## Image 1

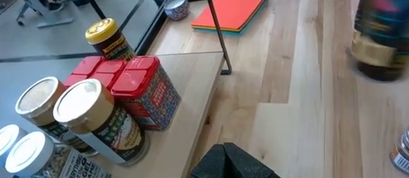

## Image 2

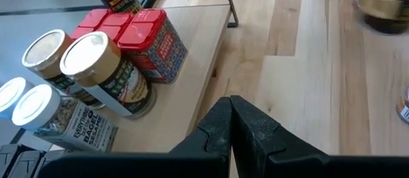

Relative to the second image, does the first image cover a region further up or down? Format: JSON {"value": "up"}
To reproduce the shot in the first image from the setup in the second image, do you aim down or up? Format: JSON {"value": "up"}
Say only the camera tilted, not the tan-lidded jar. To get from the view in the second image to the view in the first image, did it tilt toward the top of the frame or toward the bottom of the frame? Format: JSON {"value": "toward the top of the frame"}
